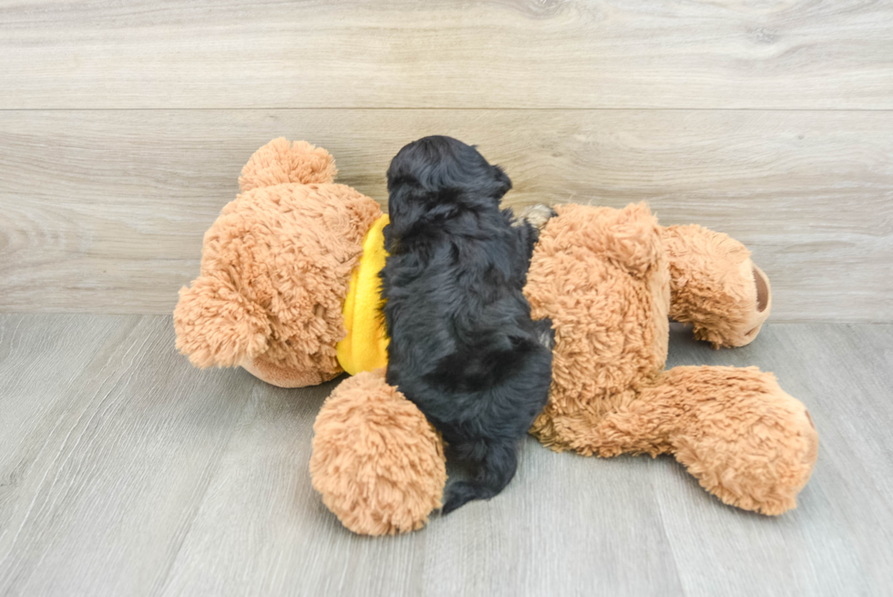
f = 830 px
(1) How far is the black puppy at [463, 311] from me, looking through this camera, in cm? Tell me briefly.
Solution: 56.9 centimeters or so.
(2) How far is the teddy bear at [575, 280] from where the picture was taken, in cm? Tell me briefly.
Solution: Around 60.3 centimeters.
(3) The yellow scarf at [366, 307] is how far from the camera, in cm? Tell me briefly.
Solution: 61.9 centimeters, roughly.
(4) distance from camera to point [550, 81], in cm? Answer in a sentence.
Solution: It's about 68.3 centimeters away.
(5) Give the depth of point [188, 16] relative to the camera. Give it in cm. Tell me briefly.
Solution: Around 68.3 centimeters.
